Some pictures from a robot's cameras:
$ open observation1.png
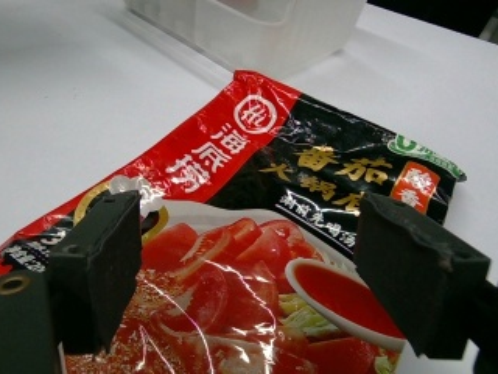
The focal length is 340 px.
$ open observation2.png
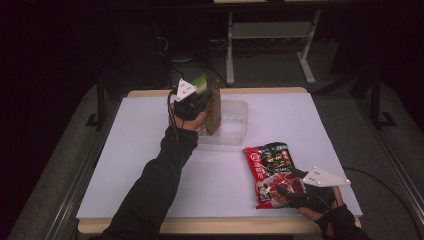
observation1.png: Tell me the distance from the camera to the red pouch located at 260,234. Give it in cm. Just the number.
13.6

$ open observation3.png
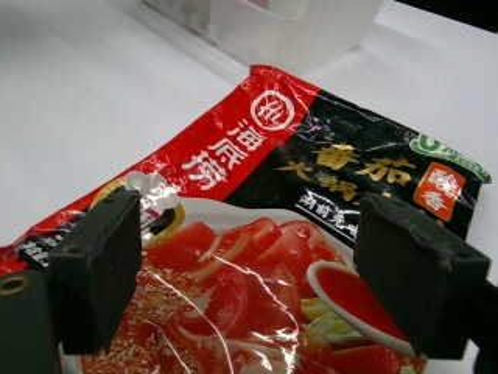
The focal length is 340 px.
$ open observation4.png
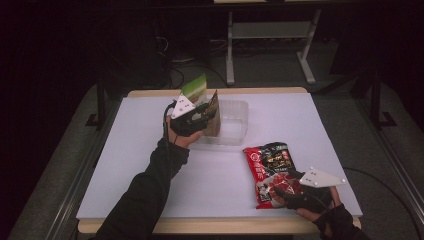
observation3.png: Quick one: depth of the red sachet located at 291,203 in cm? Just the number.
14.7

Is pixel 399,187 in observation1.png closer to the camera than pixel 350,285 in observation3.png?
no

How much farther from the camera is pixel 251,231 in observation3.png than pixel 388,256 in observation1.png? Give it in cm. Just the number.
4.8

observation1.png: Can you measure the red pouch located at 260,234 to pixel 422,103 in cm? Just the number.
22.1

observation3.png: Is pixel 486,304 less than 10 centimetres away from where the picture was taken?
yes

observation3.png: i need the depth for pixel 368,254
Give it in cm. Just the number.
9.3

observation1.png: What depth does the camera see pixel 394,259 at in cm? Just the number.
8.4

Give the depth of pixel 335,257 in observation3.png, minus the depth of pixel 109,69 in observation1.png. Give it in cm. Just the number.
-14.1

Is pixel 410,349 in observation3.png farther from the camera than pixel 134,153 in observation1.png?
no

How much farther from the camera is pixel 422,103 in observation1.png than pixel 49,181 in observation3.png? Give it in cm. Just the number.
10.9

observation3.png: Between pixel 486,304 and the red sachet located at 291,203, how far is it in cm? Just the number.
8.7

